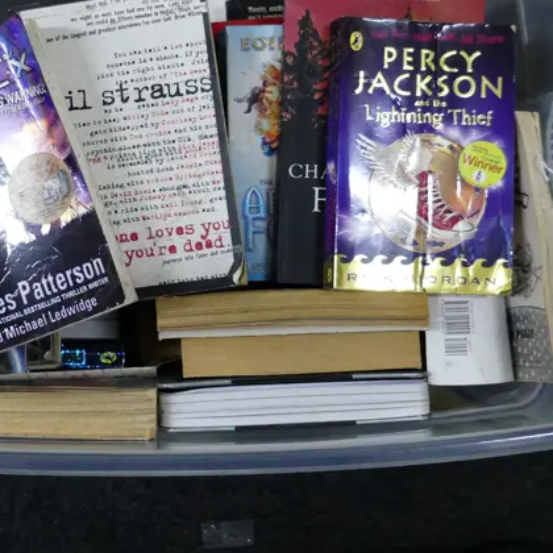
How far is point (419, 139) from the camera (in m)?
0.900
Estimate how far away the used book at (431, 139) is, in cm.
91.3
